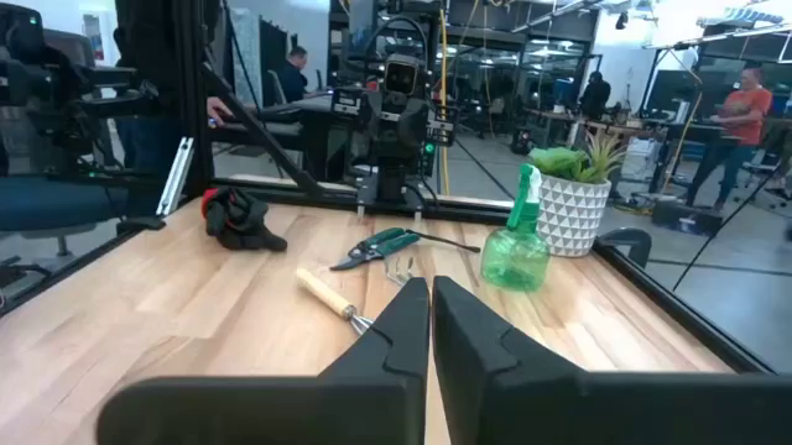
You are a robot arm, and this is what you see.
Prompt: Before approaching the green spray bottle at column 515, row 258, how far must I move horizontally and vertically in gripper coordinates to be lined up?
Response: 144 millimeters right, then 162 millimeters down.

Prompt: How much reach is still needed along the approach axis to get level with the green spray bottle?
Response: 364 millimeters.

